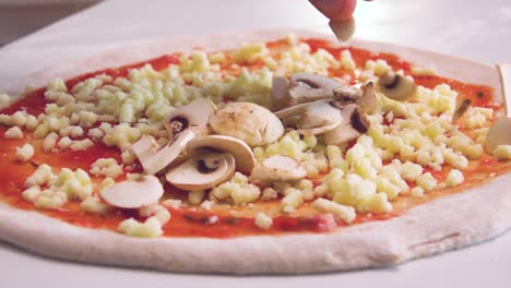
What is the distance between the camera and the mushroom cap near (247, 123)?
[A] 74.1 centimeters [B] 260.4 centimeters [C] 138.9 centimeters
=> [A] 74.1 centimeters
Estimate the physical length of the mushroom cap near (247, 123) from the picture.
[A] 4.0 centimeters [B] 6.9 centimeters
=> [A] 4.0 centimeters
